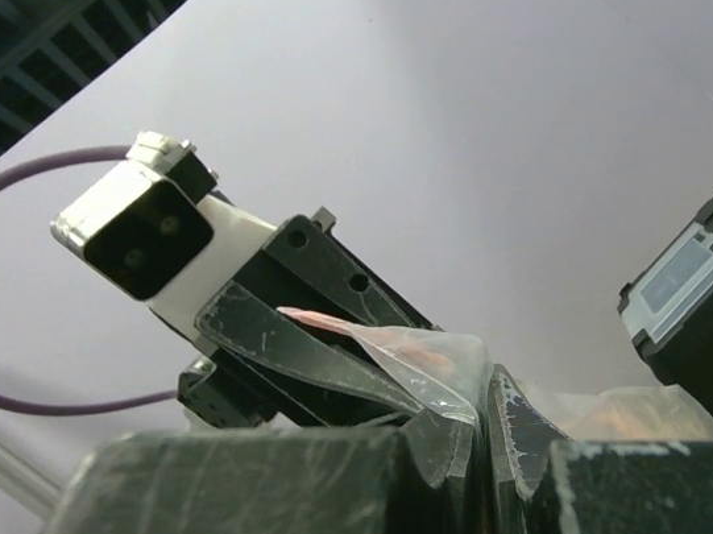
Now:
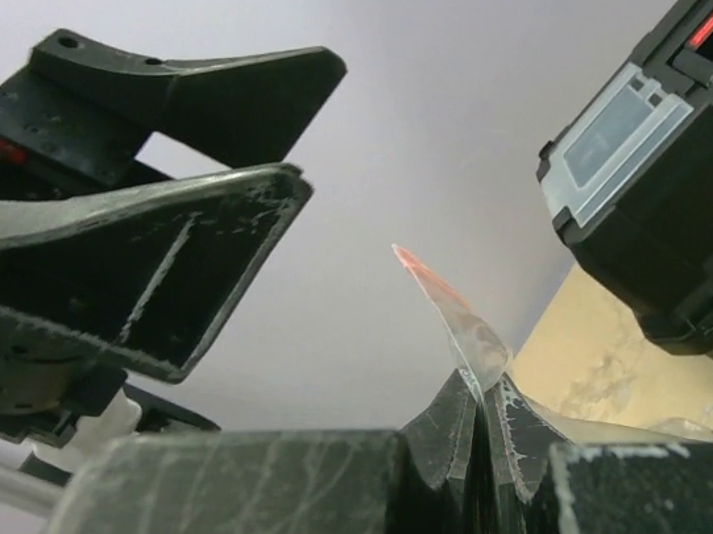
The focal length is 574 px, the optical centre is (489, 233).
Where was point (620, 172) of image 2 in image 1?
[687, 300]
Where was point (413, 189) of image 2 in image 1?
[504, 327]
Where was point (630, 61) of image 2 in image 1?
[695, 221]
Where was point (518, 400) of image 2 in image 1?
on the gripper
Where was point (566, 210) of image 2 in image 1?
[642, 331]
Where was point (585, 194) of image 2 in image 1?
[659, 318]
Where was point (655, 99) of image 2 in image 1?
out of view
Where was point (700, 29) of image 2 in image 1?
out of view
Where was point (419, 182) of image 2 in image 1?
[510, 322]
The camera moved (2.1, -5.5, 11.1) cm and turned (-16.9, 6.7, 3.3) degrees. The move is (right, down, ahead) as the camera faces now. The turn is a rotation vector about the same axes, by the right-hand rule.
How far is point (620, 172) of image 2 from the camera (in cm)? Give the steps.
Match in image 1: (687, 300)
Lens distortion: small
Corrected for the turn = (687, 300) rotated by (16.9, -6.7, -3.3) degrees = (615, 120)
Disparity in y = 120 - 172 = -52 px
Pixels from centre = 120 - 233 = -113 px
Depth = (focal length * move down - pixels from centre * move ahead) / disparity = (574 * (-5.5) - (-113) * 11.1) / (-52) = (-3157 - (-1254.3)) / (-52) = -1902.7 / (-52) = 36.6 cm
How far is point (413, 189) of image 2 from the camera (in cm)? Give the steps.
Match in image 1: (504, 327)
Lens distortion: small
Corrected for the turn = (504, 327) rotated by (16.9, -6.7, -3.3) degrees = (437, 157)
Disparity in y = 157 - 189 = -32 px
Pixels from centre = 157 - 233 = -76 px
Depth = (focal length * move down - pixels from centre * move ahead) / disparity = (574 * (-5.5) - (-76) * 11.1) / (-32) = (-3157 - (-843.6)) / (-32) = -2313.4 / (-32) = 72.3 cm
